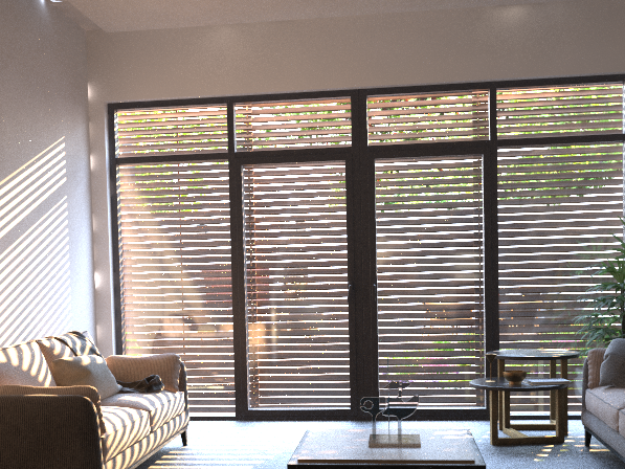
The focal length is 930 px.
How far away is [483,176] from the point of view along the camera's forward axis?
8.19m

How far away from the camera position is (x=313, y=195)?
8.38m

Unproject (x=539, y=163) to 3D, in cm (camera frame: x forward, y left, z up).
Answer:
(821, -194, 59)

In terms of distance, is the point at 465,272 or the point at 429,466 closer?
the point at 429,466

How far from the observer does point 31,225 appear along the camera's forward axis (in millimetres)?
6941

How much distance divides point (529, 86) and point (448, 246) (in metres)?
1.50

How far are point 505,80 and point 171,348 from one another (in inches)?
148

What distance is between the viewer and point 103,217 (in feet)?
27.4

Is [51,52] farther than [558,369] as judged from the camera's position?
No

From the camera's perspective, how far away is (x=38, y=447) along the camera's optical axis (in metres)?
4.88

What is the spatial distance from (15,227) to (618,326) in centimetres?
506

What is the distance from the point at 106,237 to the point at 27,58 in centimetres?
190

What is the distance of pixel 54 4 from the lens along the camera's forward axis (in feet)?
25.1

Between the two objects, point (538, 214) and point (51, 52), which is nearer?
point (51, 52)

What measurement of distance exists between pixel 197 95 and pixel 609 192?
3.66m

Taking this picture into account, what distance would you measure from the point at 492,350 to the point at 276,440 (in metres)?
2.13

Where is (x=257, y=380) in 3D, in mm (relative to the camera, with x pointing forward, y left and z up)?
(8357, 504, -1328)

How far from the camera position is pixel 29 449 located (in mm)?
4890

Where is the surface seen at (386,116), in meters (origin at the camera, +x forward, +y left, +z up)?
(8.34, -0.65, 1.02)

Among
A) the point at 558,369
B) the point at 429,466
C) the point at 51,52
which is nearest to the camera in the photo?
the point at 429,466

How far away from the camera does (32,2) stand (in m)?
7.22

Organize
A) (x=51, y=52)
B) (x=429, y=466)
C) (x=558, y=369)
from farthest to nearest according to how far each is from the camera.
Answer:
1. (x=558, y=369)
2. (x=51, y=52)
3. (x=429, y=466)

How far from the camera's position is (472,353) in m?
8.19
